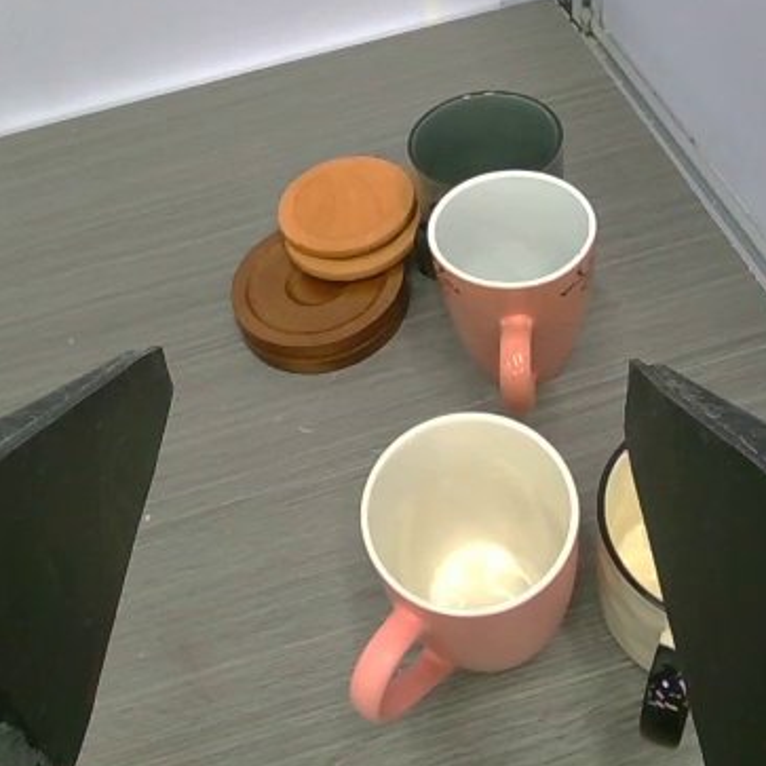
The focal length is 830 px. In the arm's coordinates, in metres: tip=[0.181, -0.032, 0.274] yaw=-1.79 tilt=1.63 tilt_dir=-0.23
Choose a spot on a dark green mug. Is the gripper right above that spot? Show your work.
Dark green mug: at (484, 131)
Spot straight below the gripper: (508, 758)
Gap right in the image ≈ 0.016 m (as if seen from straight overhead; perspective puts the point's pixel left of the landing spot)
Gap up in the image ≈ 0.325 m
Image right, in the arm's axes = (cos(yaw), sin(yaw)) = (cos(-1.79), sin(-1.79)) = (-0.217, -0.976)
Image up, in the arm's axes = (-sin(yaw), cos(yaw)) = (0.976, -0.217)
Move = gap right × image right + gap up × image up = 0.016 × (-0.217, -0.976) + 0.325 × (0.976, -0.217) = (0.314, -0.086) m
Goal = tip + move = (0.181, -0.032) + (0.314, -0.086) = (0.495, -0.118) m
Length of the move = √(0.314² + (-0.086)²) = 0.326 m
Lined up (within 0.02 m)? 0.326 ≥ 0.02, so no
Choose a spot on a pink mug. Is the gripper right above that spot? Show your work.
Pink mug: at (471, 496)
Spot straight below the gripper: (508, 758)
Gap right in the image ≈ -0.004 m
Gap up in the image ≈ 0.089 m
Image right, in the arm's axes = (cos(yaw), sin(yaw)) = (cos(-1.79), sin(-1.79)) = (-0.217, -0.976)
Image up, in the arm's axes = (-sin(yaw), cos(yaw)) = (0.976, -0.217)
Move = gap right × image right + gap up × image up = -0.004 × (-0.217, -0.976) + 0.089 × (0.976, -0.217) = (0.088, -0.015) m
Goal = tip + move = (0.181, -0.032) + (0.088, -0.015) = (0.269, -0.047) m
Length of the move = √(0.088² + (-0.015)²) = 0.089 m
Lined up (within 0.02 m)? 0.089 ≥ 0.02, so no
